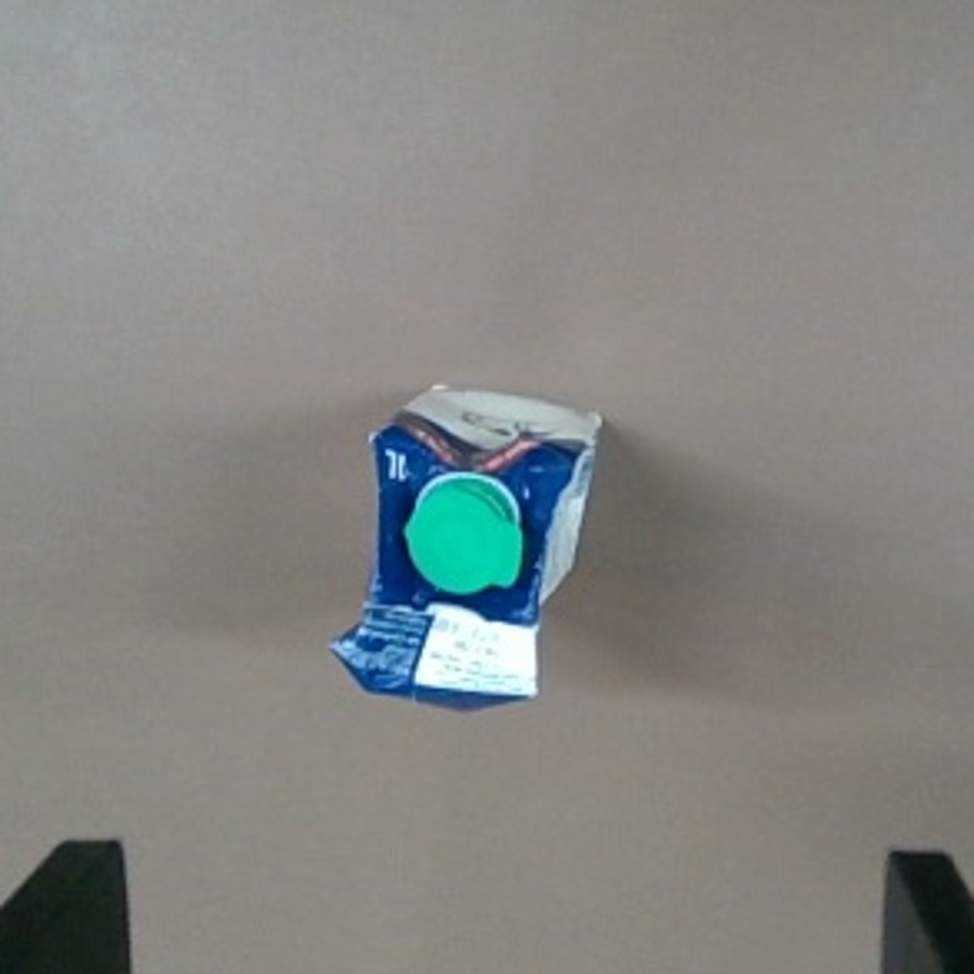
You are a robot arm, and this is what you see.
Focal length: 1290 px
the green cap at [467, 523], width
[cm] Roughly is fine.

3 centimetres, roughly.

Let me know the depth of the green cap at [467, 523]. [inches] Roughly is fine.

It's roughly 14 inches from the lens.

